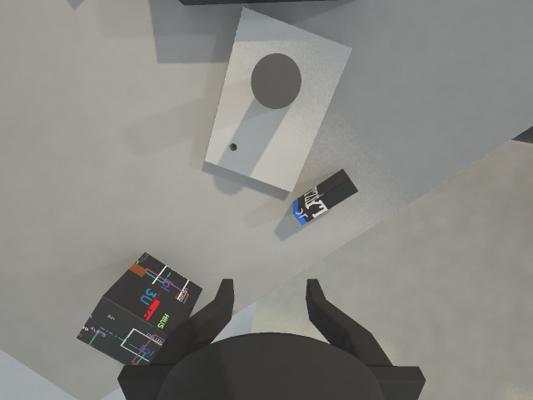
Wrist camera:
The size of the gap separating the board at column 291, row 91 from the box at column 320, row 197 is 12 mm.
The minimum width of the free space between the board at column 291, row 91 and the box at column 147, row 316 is 148 mm.
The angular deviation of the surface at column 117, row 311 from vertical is 89 degrees.
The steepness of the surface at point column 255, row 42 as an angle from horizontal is 0 degrees.
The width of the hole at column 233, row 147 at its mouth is 7 mm.
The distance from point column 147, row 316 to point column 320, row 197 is 206 mm.
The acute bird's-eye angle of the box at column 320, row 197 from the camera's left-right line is 38 degrees.
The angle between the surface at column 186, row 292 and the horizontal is 90 degrees.
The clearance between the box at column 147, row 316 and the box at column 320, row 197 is 164 mm.
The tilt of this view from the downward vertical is 23 degrees.
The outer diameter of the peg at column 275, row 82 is 30 mm.
